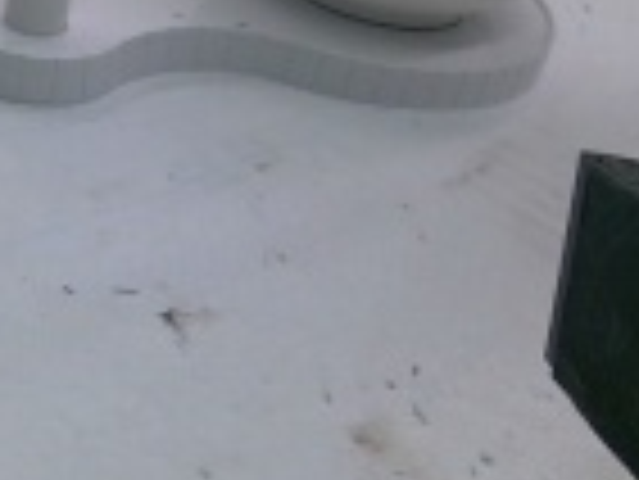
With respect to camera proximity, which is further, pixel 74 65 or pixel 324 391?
pixel 74 65

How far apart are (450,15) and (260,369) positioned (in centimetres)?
18.1

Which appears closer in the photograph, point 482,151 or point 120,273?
point 120,273

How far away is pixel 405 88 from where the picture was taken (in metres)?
0.343

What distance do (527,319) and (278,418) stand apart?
84mm

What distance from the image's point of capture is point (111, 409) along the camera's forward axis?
0.203 meters

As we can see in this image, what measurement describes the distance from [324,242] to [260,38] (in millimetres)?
93

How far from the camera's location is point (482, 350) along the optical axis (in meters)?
0.255

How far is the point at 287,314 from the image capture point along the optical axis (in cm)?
24.3

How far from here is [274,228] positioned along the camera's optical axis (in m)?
0.270

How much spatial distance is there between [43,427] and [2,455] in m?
0.011

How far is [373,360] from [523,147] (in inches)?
5.28

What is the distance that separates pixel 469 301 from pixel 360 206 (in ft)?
0.141

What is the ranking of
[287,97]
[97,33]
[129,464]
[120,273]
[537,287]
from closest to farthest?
[129,464], [120,273], [537,287], [97,33], [287,97]

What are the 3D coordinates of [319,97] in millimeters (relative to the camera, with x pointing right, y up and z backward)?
(-1, 48, -336)

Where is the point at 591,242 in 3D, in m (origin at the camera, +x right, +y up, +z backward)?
(0.027, 0.000, -0.108)

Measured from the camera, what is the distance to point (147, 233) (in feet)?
0.829

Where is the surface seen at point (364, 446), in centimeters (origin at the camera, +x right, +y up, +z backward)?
(0.8, -4.4, -21.7)

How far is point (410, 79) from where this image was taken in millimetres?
341

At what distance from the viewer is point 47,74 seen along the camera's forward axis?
284 millimetres

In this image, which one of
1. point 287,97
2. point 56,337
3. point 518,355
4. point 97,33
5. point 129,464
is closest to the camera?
point 129,464

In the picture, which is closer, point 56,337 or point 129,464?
point 129,464

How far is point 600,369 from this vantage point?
0.107 m
